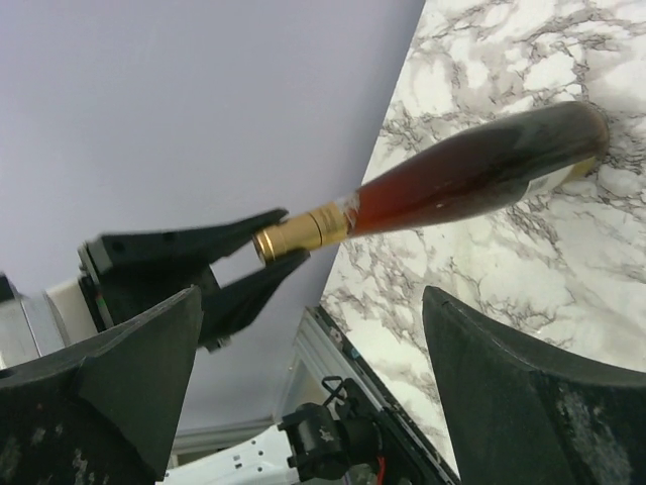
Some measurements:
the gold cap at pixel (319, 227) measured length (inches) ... 2.6
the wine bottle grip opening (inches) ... 2.3
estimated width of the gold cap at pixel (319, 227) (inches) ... 0.9
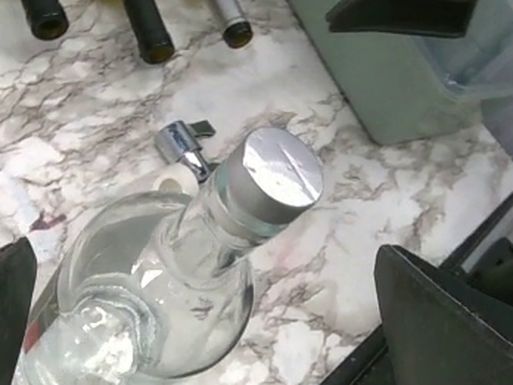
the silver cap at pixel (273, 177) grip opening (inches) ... 1.2
